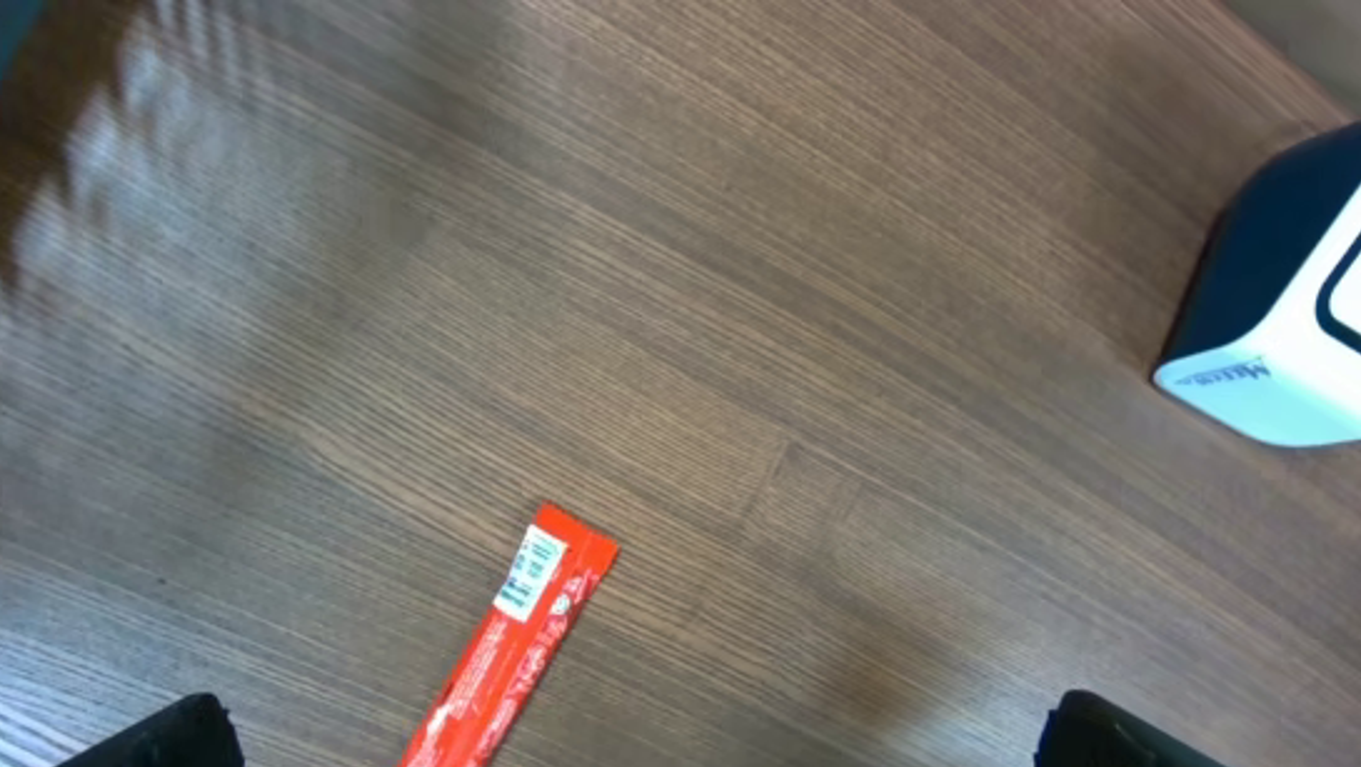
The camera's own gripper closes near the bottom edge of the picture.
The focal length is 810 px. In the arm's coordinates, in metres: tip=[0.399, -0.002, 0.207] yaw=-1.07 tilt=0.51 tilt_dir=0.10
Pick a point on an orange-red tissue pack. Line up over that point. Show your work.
Orange-red tissue pack: at (568, 553)
Where the gripper would land: (517, 545)
Gap right in the picture: about 0.020 m
Gap up in the picture: about -0.003 m
Picture right, in the arm's axes = (cos(yaw), sin(yaw)) = (cos(-1.07), sin(-1.07)) = (0.480, -0.877)
Picture up, in the arm's axes = (-sin(yaw), cos(yaw)) = (0.877, 0.480)
Move = gap right * picture right + gap up * picture up = 0.020 * (0.480, -0.877) + (-0.003) * (0.877, 0.480) = (0.007, -0.019) m
Goal = tip + move = (0.399, -0.002) + (0.007, -0.019) = (0.406, -0.021) m
Length of the move = sqrt(0.007^2 + (-0.019)^2) = 0.02025 m
Lined up already (within 0.02 m)? 0.02025 >= 0.02, so no
